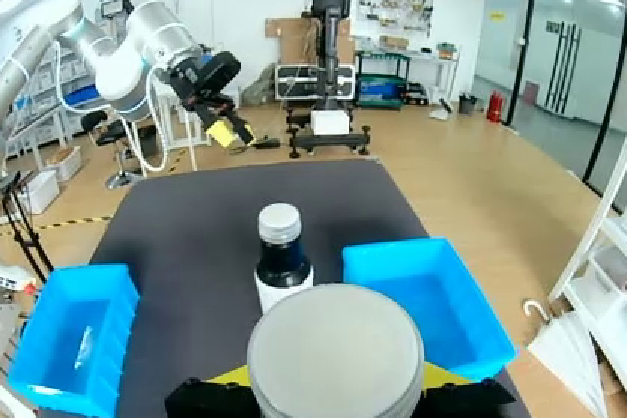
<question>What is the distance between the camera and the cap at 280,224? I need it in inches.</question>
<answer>about 11.1 in</answer>
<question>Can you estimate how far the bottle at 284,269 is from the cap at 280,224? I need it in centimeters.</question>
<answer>about 5.3 cm</answer>
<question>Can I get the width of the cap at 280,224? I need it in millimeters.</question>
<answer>about 39 mm</answer>
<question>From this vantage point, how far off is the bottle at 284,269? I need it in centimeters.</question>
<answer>about 31.3 cm</answer>
